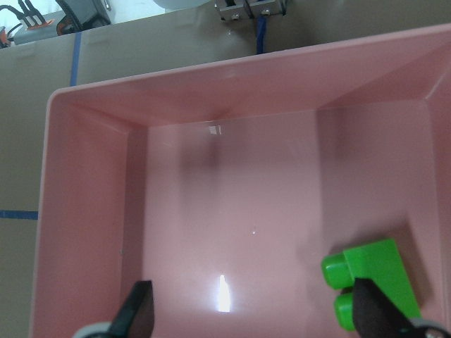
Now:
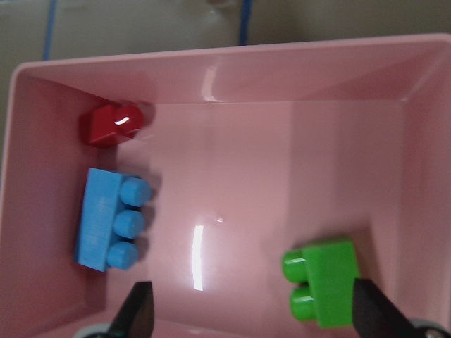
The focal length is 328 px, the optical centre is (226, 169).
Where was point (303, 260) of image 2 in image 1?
moved
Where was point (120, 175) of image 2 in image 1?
moved
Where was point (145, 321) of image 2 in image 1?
on the gripper
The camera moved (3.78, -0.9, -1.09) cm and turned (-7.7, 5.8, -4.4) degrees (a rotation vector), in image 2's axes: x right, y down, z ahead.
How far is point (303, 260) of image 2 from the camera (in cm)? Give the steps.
Match in image 1: it moved, so can't triangulate
Depth: about 27.9 cm
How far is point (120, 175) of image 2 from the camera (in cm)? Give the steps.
Match in image 1: it moved, so can't triangulate
Depth: about 33.5 cm
